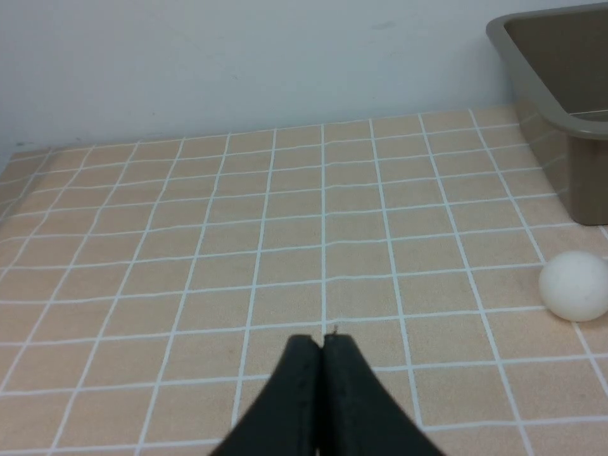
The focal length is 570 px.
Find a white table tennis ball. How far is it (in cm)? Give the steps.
Location: (577, 280)
Opposite edges: (577, 251), (577, 321)
Apparent size = 321 - 251 = 70 px
Real size ≈ 3.9 cm
Depth = focal length · real size / apparent size = 570 · 3.9 / 70 = 31.8 cm
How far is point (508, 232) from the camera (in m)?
0.406
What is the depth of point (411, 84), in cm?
56.8
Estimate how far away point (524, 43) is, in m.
0.498
